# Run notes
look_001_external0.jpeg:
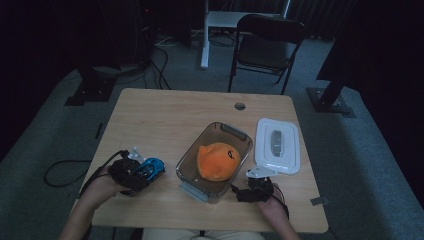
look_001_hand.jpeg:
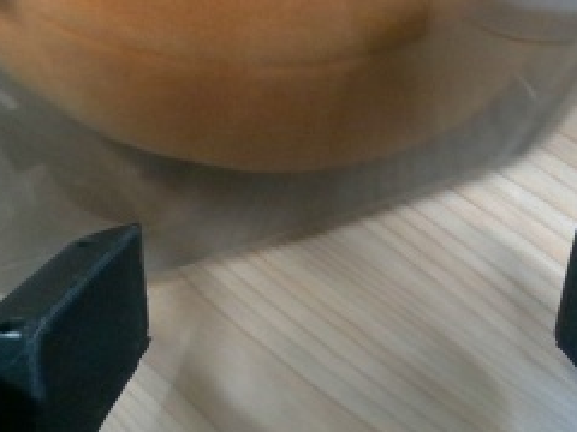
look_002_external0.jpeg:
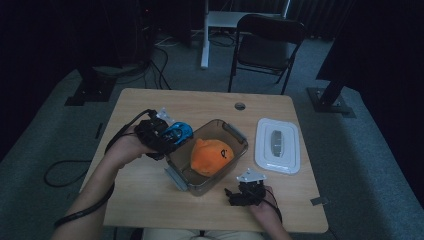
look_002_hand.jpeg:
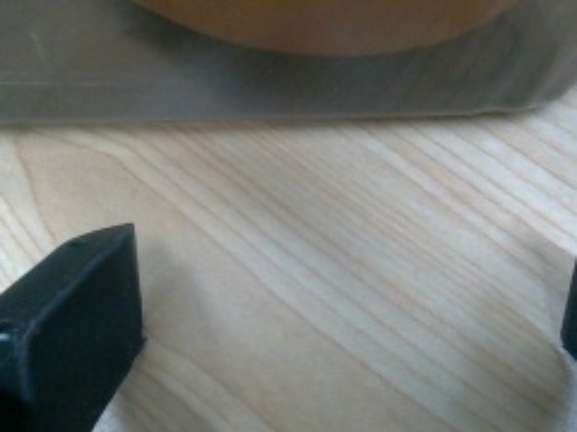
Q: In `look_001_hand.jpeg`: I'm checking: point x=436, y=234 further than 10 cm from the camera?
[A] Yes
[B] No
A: A
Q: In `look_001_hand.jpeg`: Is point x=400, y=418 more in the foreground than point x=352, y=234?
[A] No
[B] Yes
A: B
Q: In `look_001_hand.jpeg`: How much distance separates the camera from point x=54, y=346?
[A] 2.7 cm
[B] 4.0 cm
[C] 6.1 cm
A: C
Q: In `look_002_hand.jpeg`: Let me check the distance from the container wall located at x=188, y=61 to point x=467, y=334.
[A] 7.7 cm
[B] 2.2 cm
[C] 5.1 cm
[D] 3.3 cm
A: A
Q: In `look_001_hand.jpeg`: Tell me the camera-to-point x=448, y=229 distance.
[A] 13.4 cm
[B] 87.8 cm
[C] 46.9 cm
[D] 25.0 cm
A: A
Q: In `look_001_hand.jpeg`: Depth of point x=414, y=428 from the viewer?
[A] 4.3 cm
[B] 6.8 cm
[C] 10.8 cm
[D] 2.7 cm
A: C
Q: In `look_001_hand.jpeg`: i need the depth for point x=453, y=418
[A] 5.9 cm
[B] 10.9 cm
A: B
